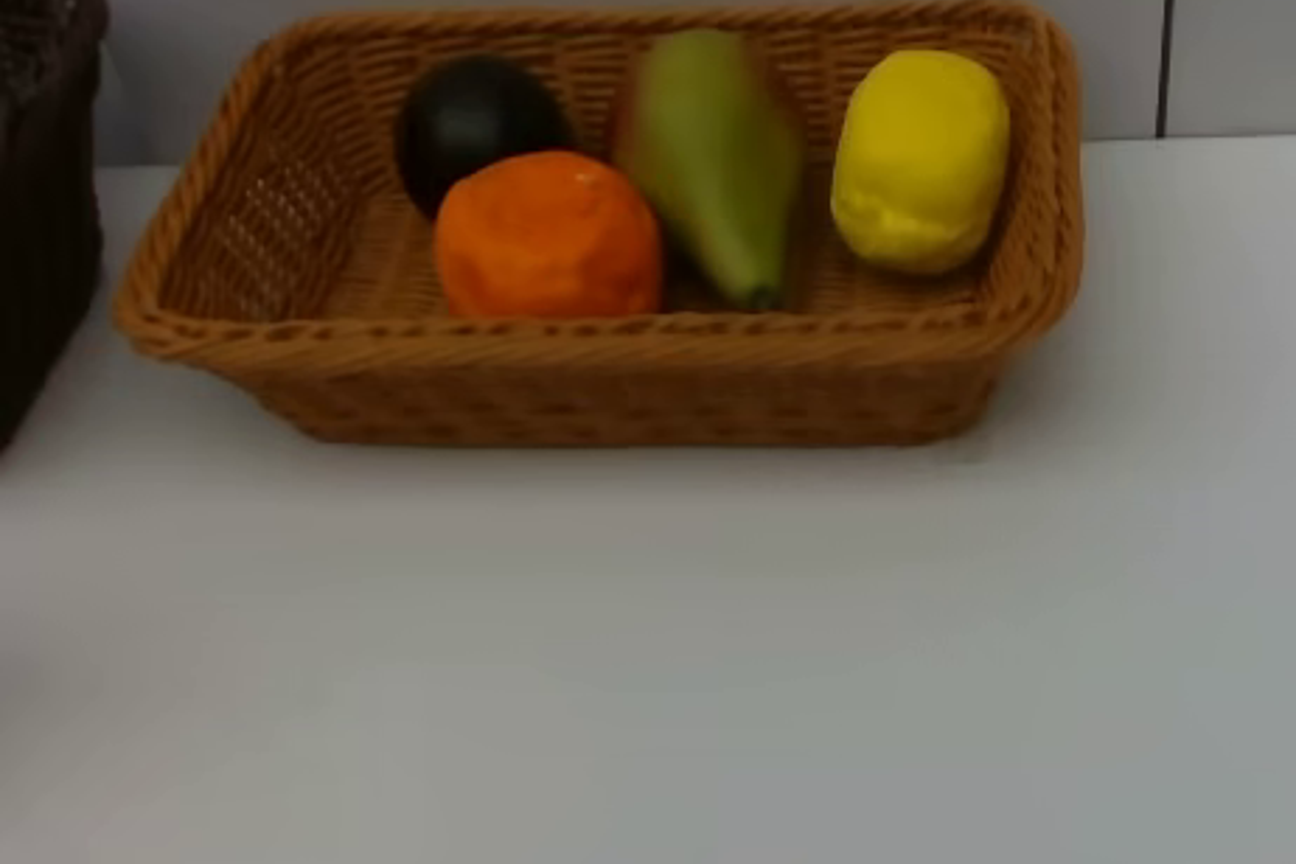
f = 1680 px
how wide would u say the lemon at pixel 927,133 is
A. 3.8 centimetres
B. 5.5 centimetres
B.
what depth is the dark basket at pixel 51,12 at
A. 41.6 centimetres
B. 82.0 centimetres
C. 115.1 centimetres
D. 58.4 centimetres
D.
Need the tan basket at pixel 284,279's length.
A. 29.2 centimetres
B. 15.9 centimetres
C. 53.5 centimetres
A.
